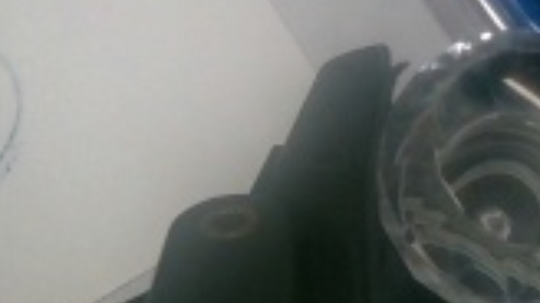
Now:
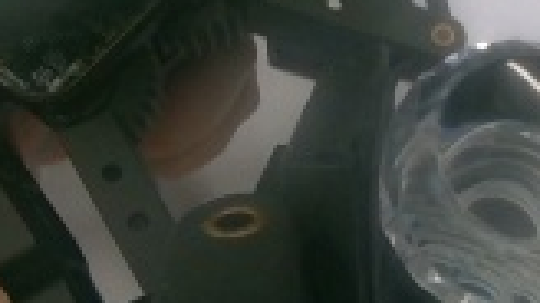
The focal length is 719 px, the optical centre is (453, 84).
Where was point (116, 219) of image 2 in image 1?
moved
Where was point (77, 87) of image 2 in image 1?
out of view
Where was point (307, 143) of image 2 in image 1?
on the gripper
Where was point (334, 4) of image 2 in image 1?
out of view
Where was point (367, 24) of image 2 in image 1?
out of view
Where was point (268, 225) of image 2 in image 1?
on the gripper
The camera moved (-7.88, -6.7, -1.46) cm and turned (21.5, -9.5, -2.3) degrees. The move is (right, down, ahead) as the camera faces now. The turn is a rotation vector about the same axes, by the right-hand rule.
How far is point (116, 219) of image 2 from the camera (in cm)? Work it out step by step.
Match in image 1: it moved, so can't triangulate
Depth by eye ≈ 12.3 cm
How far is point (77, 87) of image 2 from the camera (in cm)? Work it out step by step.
Match in image 1: out of view, so can't triangulate
Depth by eye ≈ 12.5 cm
